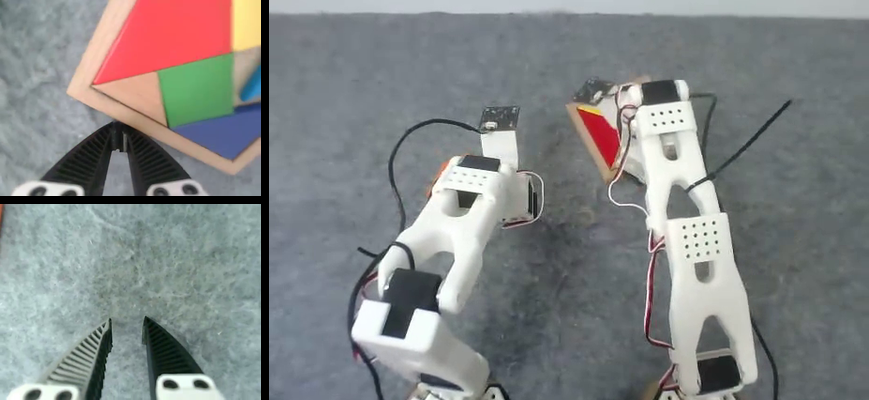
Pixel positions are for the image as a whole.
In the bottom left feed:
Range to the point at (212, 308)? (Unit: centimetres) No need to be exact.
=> 13cm
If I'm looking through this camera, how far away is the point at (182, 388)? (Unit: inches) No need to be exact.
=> 3in
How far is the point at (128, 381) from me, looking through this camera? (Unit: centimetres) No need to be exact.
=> 15cm
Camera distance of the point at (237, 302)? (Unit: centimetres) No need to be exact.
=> 13cm
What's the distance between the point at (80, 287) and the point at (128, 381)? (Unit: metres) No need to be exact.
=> 0.08m
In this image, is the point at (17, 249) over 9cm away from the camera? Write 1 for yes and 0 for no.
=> 1
